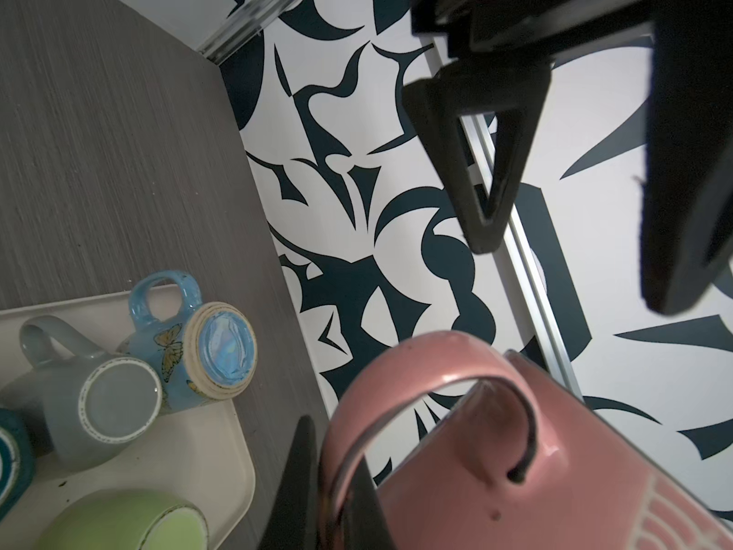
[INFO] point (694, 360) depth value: 44 cm
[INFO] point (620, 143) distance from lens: 45 cm
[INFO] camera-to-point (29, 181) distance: 26 cm
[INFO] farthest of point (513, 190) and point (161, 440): point (161, 440)
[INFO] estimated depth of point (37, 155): 27 cm
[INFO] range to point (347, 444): 7 cm
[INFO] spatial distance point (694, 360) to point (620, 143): 29 cm
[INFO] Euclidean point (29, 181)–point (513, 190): 40 cm
